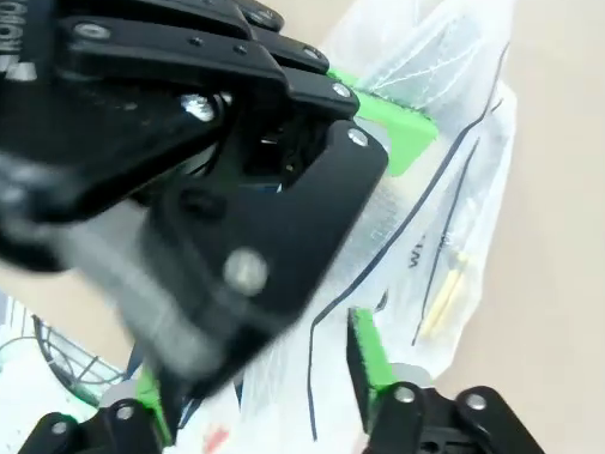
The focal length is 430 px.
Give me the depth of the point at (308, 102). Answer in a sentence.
Measured from the camera, the point at (308, 102) is 0.094 m away.
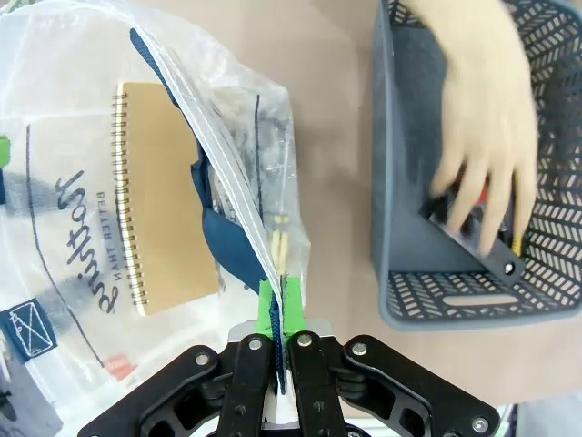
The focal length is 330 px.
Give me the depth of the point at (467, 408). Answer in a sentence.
Measured from the camera, the point at (467, 408) is 0.068 m away.
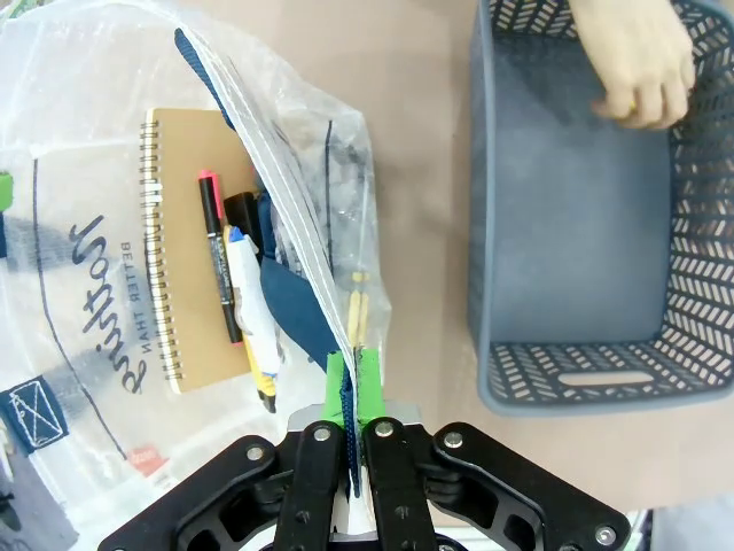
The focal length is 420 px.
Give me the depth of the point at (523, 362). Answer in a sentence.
Measured from the camera, the point at (523, 362) is 0.311 m away.
